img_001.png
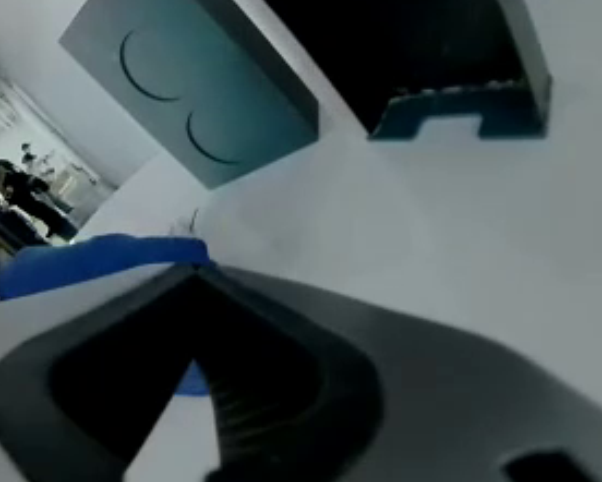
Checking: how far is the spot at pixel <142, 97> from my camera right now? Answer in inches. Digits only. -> 10.7
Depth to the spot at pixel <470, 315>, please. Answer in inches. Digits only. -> 6.3
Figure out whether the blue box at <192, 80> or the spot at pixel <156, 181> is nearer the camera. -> blue box at <192, 80>
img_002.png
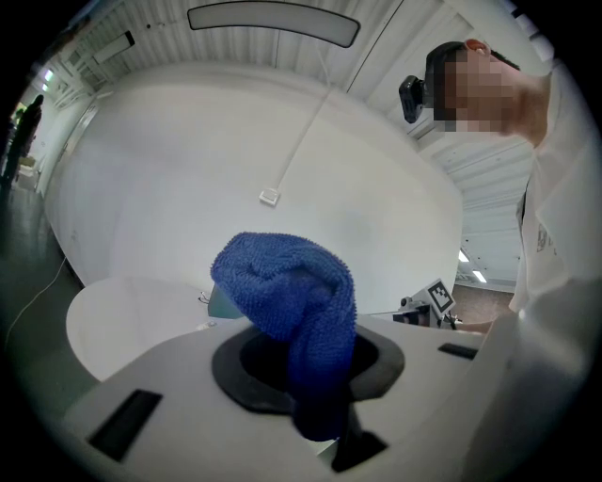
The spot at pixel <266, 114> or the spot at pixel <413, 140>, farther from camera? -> spot at pixel <413, 140>
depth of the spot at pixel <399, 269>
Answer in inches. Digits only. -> 33.9
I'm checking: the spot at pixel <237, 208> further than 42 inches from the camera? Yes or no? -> no
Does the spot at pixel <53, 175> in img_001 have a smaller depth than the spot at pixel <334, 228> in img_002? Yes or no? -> no
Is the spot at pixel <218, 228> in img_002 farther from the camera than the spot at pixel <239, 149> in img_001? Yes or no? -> yes
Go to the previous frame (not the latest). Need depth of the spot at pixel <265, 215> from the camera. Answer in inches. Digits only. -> 11.5
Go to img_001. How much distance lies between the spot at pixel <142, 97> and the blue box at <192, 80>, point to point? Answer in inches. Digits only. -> 2.4
